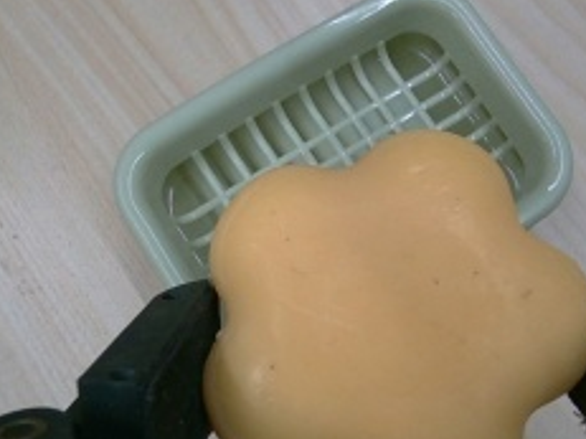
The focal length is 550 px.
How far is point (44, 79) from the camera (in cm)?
19.3
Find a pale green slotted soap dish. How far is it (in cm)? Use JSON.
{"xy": [402, 67], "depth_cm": 18.1}
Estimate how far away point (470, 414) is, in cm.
7.3
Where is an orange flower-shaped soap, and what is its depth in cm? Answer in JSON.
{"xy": [409, 331], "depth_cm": 7.5}
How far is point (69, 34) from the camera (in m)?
0.20
